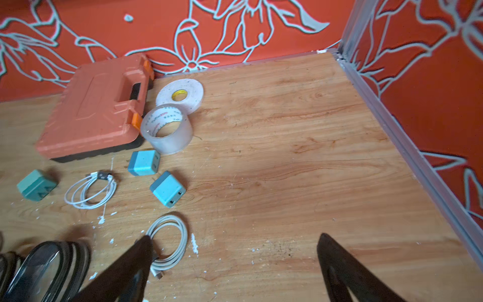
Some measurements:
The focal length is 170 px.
The gripper-frame move from the fingertips to the white tape roll near (188, 86) is 130mm to the left, 22mm up and 405mm forward.
